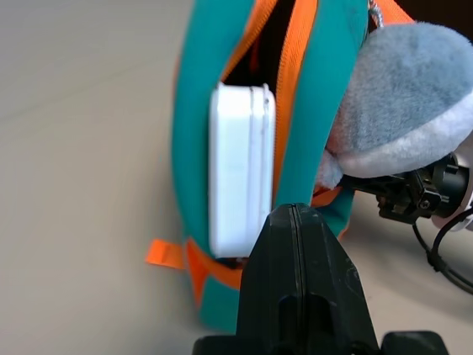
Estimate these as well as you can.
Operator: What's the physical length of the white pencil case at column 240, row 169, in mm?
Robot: It's about 81 mm long.
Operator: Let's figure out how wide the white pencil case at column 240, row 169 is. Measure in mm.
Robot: It measures about 30 mm.
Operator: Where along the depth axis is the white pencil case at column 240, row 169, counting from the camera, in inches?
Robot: The depth is 6.1 in.
